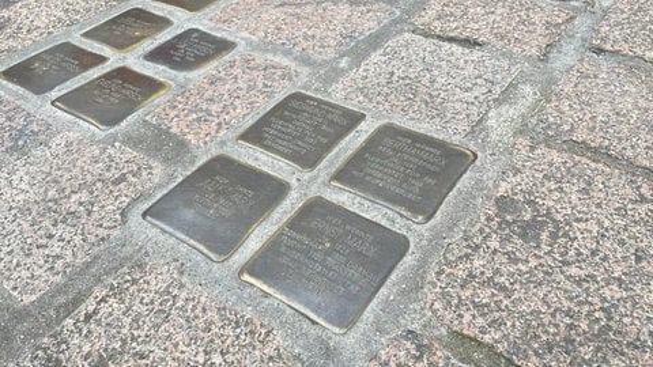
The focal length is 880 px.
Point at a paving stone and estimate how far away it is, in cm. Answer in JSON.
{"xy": [429, 82], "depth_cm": 90.7}
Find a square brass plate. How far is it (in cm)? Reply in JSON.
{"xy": [327, 263], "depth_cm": 72.6}
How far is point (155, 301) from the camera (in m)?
0.722
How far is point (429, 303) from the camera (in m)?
0.705
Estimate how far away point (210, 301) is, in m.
0.720
